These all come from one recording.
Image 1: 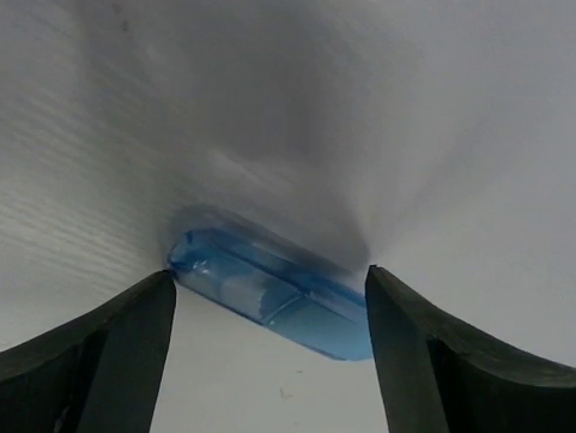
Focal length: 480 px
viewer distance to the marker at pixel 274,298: 0.15 meters.
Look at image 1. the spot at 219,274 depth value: 0.14 meters.
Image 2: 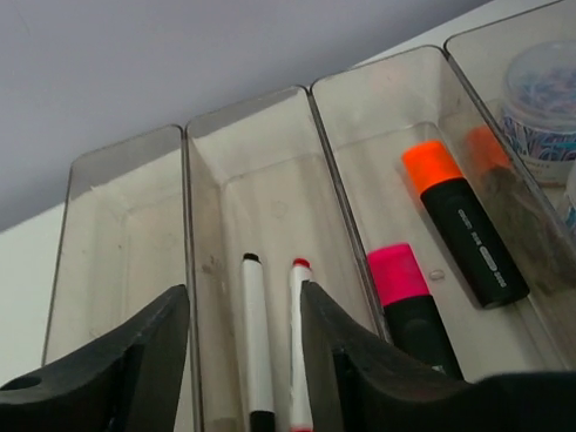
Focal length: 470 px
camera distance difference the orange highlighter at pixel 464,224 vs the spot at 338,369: 0.17 meters.
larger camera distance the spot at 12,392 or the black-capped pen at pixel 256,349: The black-capped pen at pixel 256,349.
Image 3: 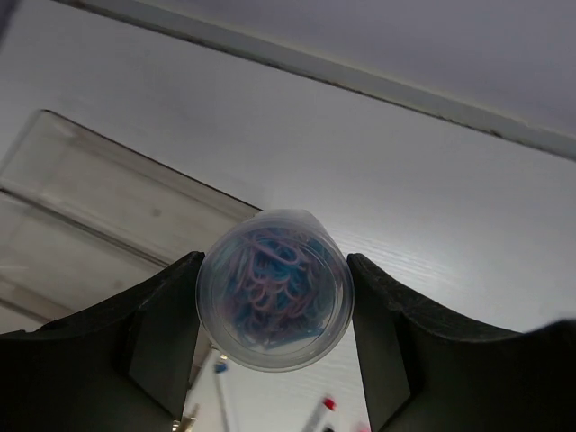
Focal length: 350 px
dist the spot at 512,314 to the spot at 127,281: 0.41 meters.
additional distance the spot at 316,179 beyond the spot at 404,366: 0.31 meters.
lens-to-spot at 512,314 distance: 0.39 meters.
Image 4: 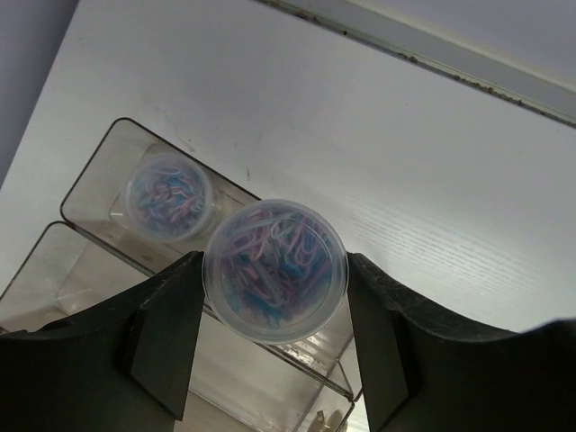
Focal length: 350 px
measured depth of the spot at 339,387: 0.23 meters.
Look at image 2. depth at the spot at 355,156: 0.31 meters.
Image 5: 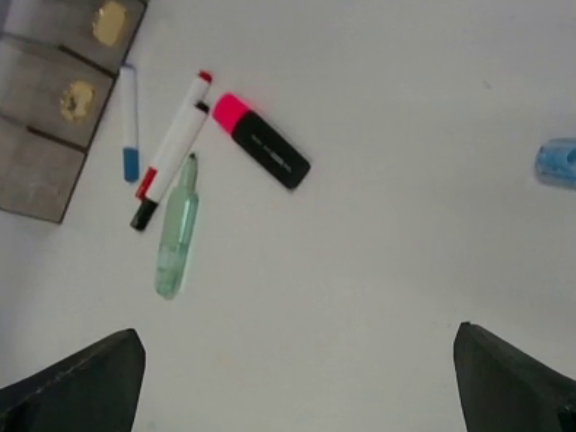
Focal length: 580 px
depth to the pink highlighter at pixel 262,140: 0.43 meters.
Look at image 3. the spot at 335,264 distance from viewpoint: 0.13 meters.
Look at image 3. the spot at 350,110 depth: 0.40 meters.
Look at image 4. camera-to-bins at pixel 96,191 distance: 0.25 meters.
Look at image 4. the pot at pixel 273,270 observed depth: 0.15 meters.
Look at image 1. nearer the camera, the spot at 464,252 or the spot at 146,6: The spot at 146,6.
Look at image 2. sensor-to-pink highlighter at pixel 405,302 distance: 0.23 meters.
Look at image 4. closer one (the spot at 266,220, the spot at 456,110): The spot at 266,220.
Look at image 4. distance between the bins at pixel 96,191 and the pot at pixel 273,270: 0.17 meters.
